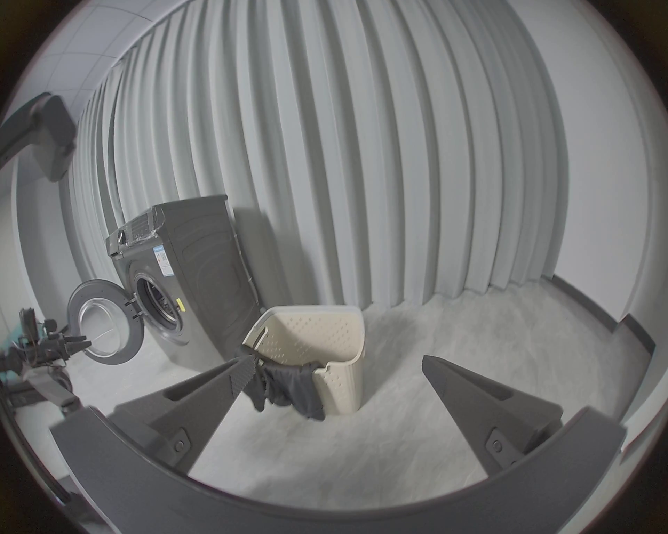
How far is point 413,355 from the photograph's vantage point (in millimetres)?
767

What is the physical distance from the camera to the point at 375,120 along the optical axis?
0.70m

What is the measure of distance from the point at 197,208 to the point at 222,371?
770mm

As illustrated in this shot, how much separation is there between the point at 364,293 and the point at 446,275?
539 mm

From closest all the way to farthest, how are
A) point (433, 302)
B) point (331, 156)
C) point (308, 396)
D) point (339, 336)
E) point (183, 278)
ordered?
point (308, 396), point (183, 278), point (339, 336), point (331, 156), point (433, 302)

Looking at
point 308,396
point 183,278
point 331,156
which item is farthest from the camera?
point 331,156

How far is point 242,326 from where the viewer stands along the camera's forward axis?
812 millimetres

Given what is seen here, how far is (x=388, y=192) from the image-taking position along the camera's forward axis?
2.774 ft

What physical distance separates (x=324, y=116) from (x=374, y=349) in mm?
1172

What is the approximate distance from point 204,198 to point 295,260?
1.960 ft

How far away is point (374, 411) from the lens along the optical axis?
0.56m

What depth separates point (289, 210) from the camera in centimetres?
97.3

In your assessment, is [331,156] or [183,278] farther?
[331,156]

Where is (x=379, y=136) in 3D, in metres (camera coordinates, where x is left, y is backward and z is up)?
(-0.210, -0.734, 0.617)

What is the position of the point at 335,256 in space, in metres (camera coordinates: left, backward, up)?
(-0.003, -1.055, 0.060)

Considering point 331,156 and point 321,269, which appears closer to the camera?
point 331,156

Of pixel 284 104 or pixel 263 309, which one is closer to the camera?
pixel 284 104

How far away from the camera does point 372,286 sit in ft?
3.67

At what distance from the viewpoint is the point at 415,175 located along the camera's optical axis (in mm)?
810

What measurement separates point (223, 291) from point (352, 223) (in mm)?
701

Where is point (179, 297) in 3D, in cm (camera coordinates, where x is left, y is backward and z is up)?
(56.7, -52.8, -11.5)

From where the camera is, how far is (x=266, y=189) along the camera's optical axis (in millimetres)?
860

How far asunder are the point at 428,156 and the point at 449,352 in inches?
37.21
